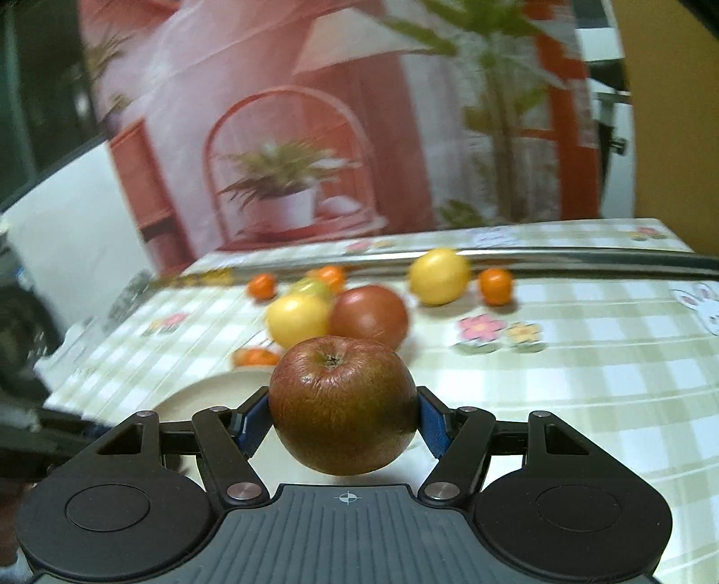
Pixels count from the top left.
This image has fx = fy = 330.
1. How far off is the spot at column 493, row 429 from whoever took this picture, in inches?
3.3 in
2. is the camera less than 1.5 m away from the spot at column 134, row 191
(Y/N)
Y
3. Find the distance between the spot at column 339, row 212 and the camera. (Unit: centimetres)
74.7 cm
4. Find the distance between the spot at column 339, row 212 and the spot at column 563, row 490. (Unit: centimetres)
75.0 cm
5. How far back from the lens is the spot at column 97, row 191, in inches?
42.6 in
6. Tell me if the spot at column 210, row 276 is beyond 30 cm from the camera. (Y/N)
Y
